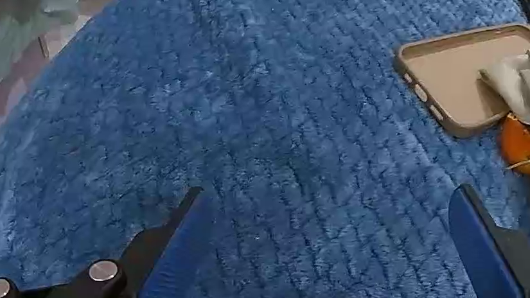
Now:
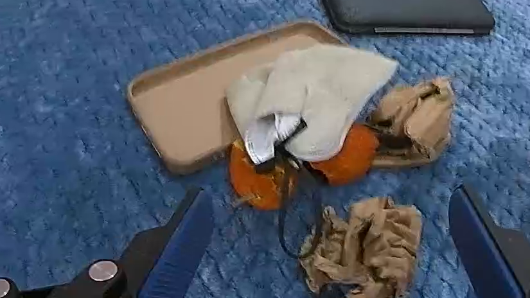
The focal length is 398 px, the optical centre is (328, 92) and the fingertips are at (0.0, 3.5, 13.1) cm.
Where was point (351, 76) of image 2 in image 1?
out of view
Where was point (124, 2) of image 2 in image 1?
out of view
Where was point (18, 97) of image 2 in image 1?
[269, 40]
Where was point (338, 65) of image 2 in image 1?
out of view
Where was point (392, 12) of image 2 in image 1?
out of view
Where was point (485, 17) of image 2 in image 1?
out of view
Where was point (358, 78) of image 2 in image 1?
out of view
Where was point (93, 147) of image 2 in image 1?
[375, 100]
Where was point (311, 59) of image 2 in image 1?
out of view
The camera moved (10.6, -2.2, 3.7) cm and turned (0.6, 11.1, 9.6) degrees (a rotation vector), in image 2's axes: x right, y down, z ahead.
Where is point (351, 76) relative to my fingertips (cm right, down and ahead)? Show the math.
Match in image 1: out of view, so can't triangulate
Estimated depth ≈ 20.4 cm
Right of the camera = (x − centre x) × depth / focal length = (351 − 328) × 20.4 / 398 = 1.2 cm
Down from the camera = (y − centre y) × depth / focal length = (76 − 92) × 20.4 / 398 = -0.8 cm
Offset = (right, down, depth) − fingertips = (1.2, -0.8, 20.4) − (0.0, 3.5, 13.1) = (1.2, -4.3, 7.3) cm
Would the fingertips close on that exact spot? no
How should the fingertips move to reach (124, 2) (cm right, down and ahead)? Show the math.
Match in image 1: out of view, so can't triangulate
Estimated depth ≈ 28.3 cm
Right of the camera ≈ -16.3 cm
Down from the camera ≈ -7.2 cm
Offset = (right, down, depth) − fingertips = (-16.3, -7.2, 28.3) − (0.0, 3.5, 13.1) = (-16.3, -10.7, 15.2) cm
Would the fingertips close on that exact spot? no
